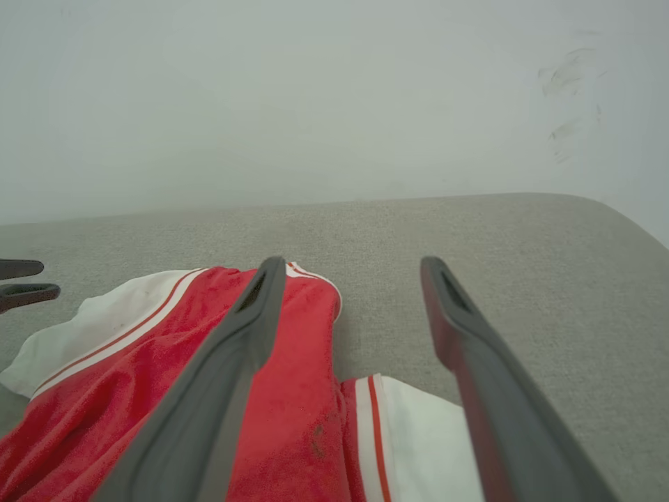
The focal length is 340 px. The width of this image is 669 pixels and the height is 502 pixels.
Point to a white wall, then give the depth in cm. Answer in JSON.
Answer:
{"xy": [323, 105], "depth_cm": 53.7}

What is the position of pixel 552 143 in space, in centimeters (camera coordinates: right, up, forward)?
(36.8, 18.2, 55.0)

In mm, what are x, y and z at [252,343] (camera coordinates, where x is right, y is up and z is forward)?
(-19, -22, 80)

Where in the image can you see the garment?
(182, 362)

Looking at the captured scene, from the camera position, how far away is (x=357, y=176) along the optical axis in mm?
604

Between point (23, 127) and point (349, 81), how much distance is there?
0.566 metres

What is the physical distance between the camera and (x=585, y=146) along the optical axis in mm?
549

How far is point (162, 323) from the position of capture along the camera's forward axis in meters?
0.272

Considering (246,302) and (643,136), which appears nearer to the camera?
(246,302)

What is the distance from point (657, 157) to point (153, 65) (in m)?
0.852

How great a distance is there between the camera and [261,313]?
85mm

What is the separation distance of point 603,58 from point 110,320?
0.706m

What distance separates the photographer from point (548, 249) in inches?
12.84

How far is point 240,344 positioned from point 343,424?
0.120m

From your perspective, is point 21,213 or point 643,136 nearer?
point 643,136

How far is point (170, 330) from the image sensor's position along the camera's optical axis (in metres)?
0.264

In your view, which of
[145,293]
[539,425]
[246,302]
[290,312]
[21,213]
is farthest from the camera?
[21,213]

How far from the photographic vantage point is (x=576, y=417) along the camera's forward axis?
197 mm

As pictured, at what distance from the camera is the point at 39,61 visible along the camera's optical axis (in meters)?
0.519
